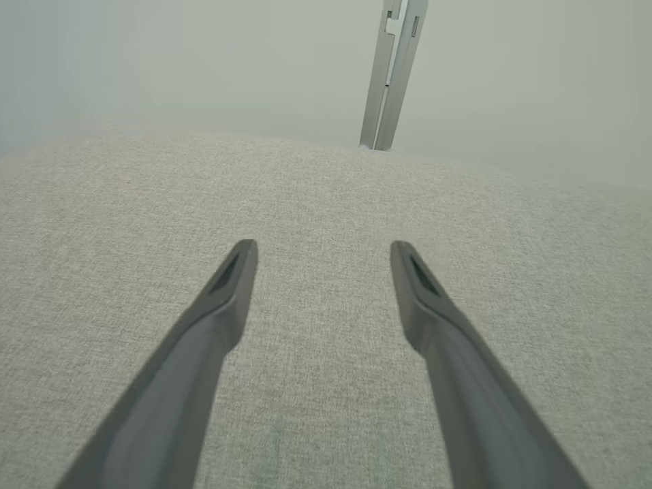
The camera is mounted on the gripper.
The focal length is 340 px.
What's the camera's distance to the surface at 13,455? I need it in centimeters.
13.6 cm.
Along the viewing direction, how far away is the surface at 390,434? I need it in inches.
It's about 6.4 in away.
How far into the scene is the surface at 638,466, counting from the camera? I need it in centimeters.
Its depth is about 16.3 cm.
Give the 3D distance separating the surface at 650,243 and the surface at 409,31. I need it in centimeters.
That's roughly 52.1 cm.
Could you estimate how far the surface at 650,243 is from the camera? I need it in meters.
Roughly 0.311 m from the viewpoint.
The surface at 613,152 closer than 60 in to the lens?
yep
